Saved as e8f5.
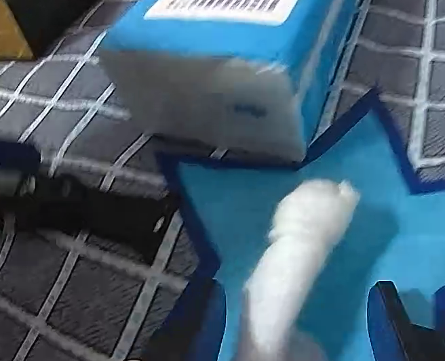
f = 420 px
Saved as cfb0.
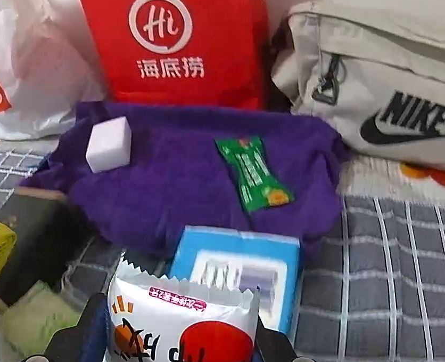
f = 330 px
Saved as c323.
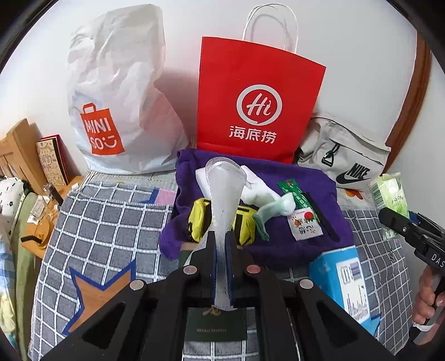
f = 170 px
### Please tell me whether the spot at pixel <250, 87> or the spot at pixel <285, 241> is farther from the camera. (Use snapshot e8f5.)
the spot at pixel <250, 87>

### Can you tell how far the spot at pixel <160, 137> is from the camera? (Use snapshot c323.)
27.9 centimetres

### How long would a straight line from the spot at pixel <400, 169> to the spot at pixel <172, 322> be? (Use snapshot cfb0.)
38.5 centimetres

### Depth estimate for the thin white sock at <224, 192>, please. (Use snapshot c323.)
13.1 centimetres

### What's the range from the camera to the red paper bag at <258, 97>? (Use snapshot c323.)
26.6 centimetres

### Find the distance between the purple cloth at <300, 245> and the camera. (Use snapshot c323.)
24.6 centimetres

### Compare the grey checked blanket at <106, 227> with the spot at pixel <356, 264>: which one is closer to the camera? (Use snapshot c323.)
the spot at pixel <356, 264>

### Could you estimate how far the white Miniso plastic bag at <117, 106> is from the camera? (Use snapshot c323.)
19.0 centimetres

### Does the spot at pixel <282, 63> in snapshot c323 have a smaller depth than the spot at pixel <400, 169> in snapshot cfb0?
yes

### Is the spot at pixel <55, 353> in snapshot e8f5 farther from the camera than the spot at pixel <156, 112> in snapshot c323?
no

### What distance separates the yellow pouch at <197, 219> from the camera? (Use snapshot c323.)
24.1 centimetres

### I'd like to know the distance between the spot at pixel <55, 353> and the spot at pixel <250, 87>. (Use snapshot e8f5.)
12.8 centimetres

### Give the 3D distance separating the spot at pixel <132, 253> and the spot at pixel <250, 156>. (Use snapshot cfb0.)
18.1 centimetres

